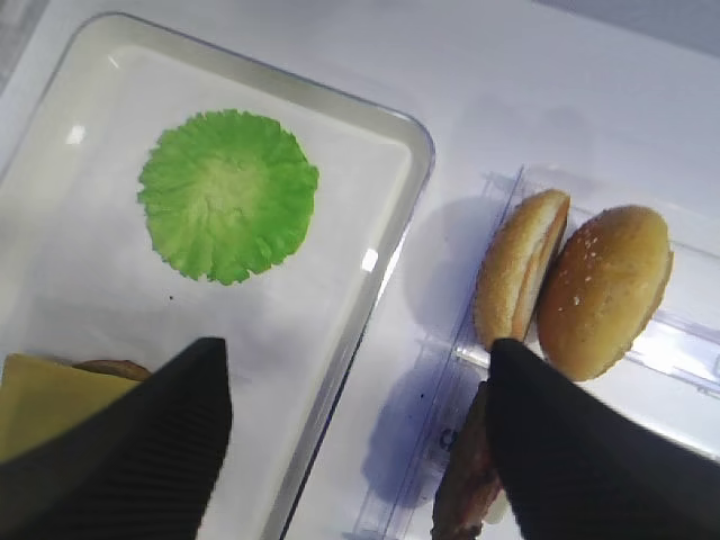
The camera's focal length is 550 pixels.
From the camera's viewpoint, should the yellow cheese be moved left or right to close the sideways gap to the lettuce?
right
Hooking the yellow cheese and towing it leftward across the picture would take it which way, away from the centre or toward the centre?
away from the centre
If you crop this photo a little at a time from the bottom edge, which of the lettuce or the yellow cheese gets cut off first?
the yellow cheese
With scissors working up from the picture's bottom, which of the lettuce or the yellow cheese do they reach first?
the yellow cheese
